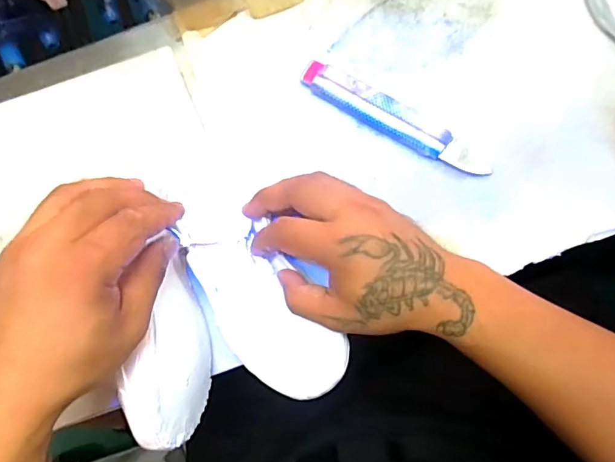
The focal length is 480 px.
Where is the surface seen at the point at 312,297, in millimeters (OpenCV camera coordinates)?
(5, 46, 334)

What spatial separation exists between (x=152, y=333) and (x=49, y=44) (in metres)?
0.319

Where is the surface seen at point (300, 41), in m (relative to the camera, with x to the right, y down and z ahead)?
(-0.004, -0.155, 0.400)

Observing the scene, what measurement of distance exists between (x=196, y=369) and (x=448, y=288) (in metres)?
0.193

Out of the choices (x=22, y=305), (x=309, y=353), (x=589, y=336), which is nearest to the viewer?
(x=22, y=305)

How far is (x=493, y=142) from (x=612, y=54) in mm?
118

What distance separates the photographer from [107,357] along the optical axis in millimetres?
278

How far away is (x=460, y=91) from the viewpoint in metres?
0.381

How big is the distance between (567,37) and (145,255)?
36.2 centimetres

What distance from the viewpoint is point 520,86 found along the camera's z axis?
0.375 meters

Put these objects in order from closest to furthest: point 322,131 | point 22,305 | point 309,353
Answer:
1. point 22,305
2. point 309,353
3. point 322,131

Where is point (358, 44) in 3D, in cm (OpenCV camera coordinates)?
(4.3, -15.2, 39.5)

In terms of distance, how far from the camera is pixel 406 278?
0.994ft

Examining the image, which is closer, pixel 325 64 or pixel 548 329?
pixel 548 329

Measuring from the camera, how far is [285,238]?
32.5cm

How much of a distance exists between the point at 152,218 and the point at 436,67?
25.1 cm

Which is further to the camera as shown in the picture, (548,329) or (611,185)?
(611,185)

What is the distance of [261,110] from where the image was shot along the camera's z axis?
405mm

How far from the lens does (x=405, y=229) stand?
31.8cm

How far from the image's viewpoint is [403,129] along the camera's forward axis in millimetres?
373

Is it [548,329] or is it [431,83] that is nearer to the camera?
[548,329]

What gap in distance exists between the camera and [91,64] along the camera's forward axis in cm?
42.7

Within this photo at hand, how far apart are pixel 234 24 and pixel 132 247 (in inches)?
8.67
